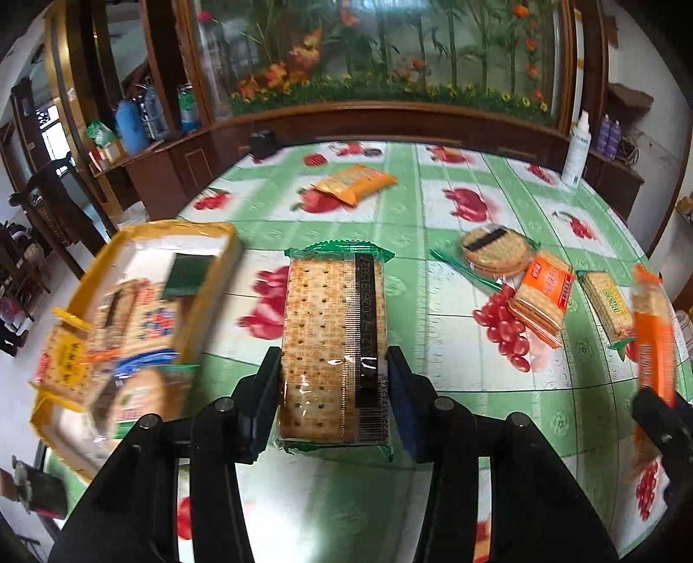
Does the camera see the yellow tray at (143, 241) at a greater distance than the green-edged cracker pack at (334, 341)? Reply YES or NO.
YES.
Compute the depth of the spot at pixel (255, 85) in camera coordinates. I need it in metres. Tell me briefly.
From where the picture was taken, the spot at pixel (255, 85) is about 0.977 m away.
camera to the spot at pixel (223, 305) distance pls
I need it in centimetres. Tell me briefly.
The spot at pixel (223, 305) appears at a camera distance of 24.7 cm.
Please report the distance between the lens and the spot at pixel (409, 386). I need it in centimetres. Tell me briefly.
The range from the camera to the spot at pixel (409, 386) is 8.7 cm.
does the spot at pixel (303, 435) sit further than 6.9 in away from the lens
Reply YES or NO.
NO.
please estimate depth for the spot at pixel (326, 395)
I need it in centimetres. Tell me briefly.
From where the picture was taken, the spot at pixel (326, 395) is about 9.9 cm away.
